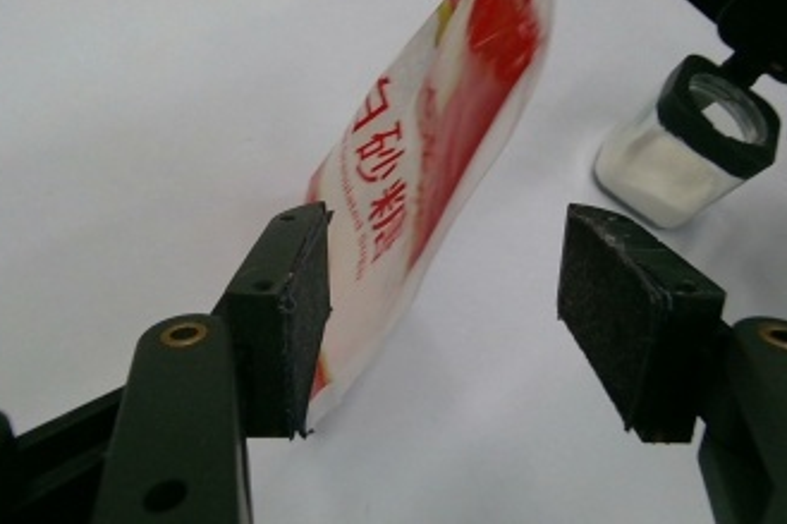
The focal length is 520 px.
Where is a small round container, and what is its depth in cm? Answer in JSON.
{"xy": [699, 142], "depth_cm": 29.8}
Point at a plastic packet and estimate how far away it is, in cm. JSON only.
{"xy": [395, 178], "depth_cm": 16.6}
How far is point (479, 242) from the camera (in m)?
0.308
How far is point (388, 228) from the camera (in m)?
0.165
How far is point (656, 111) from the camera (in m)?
0.314
